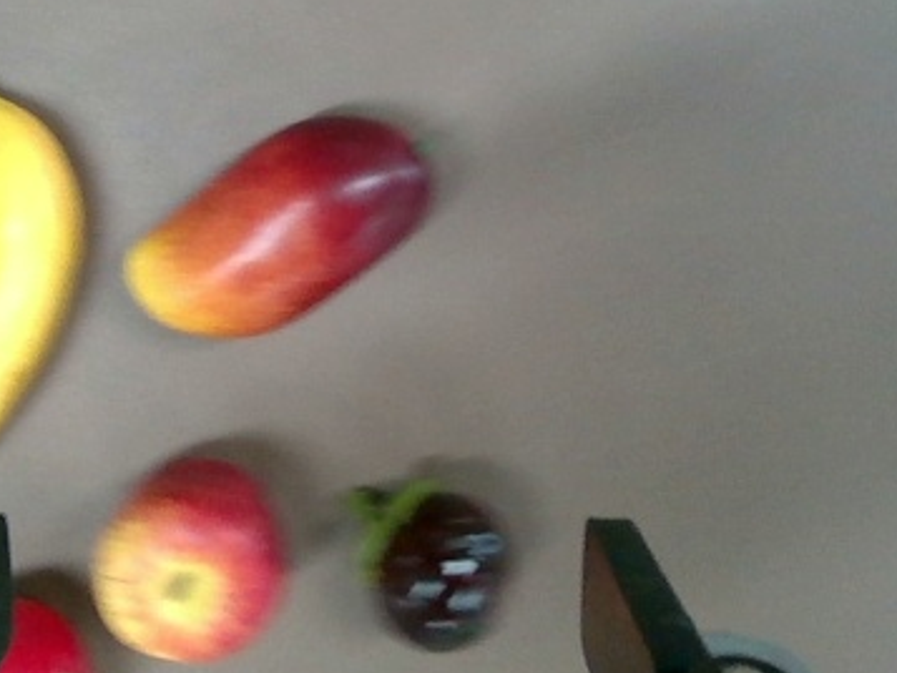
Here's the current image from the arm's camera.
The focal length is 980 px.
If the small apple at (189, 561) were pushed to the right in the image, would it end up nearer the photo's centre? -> yes
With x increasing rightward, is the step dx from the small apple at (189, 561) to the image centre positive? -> yes
